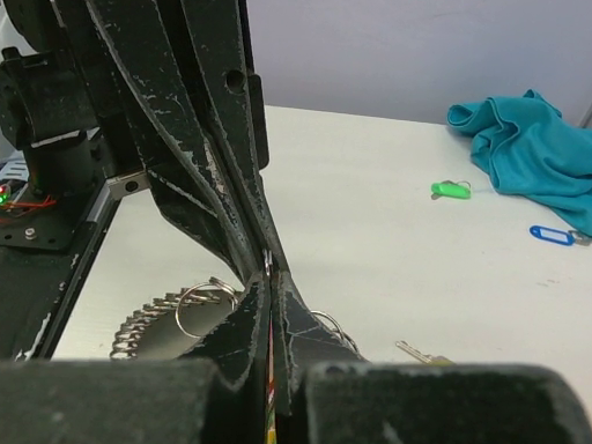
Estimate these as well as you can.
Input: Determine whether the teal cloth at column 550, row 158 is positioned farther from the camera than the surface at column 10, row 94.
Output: Yes.
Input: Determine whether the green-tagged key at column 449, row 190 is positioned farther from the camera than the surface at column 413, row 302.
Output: Yes.
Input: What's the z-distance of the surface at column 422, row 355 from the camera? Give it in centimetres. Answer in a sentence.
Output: From the lens, the surface at column 422, row 355 is about 37.7 cm away.
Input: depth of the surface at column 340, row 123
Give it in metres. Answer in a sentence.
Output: The surface at column 340, row 123 appears at a camera distance of 0.671 m.
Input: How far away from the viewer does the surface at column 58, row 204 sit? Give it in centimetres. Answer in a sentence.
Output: In camera coordinates, the surface at column 58, row 204 has a depth of 44.4 cm.
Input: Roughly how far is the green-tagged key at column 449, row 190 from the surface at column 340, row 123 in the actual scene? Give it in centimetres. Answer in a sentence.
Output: In the real scene, the green-tagged key at column 449, row 190 and the surface at column 340, row 123 are separated by 19.3 cm, point to point.
